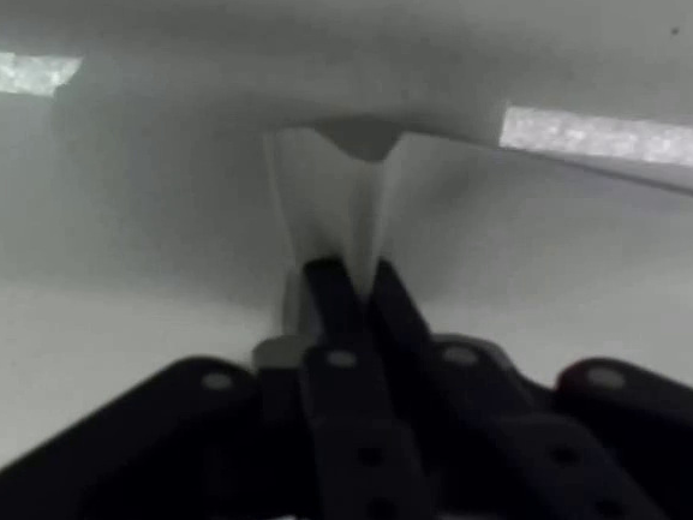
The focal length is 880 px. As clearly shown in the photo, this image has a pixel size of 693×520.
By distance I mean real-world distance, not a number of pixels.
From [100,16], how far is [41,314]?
6.0 centimetres

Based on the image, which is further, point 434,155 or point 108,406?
point 434,155

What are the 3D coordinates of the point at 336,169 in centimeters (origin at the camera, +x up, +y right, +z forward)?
(1.6, -0.2, 16.1)

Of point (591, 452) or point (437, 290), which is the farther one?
point (437, 290)

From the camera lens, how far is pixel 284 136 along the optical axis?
158 mm

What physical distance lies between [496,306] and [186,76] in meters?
0.077

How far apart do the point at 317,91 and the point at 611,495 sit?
0.085 m

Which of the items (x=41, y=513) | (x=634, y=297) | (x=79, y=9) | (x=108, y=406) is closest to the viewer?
(x=41, y=513)

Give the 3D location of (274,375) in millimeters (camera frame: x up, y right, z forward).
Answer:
(-17, -11, 132)

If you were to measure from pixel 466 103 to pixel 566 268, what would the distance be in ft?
0.134

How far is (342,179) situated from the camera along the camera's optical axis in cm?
16.1

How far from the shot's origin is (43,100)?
147 mm

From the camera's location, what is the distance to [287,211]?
0.536 ft

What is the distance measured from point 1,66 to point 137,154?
2.8 centimetres

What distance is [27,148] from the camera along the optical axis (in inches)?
5.91

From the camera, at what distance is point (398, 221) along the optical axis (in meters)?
0.170

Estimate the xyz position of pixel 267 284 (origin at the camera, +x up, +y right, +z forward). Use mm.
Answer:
(-5, -16, 172)

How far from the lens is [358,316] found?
0.147 meters

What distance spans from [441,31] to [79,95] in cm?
6.3

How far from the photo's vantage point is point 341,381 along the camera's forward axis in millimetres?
123

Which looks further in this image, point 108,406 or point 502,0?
point 502,0

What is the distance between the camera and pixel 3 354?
0.553ft

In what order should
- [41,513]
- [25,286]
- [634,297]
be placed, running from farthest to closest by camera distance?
[634,297] → [25,286] → [41,513]
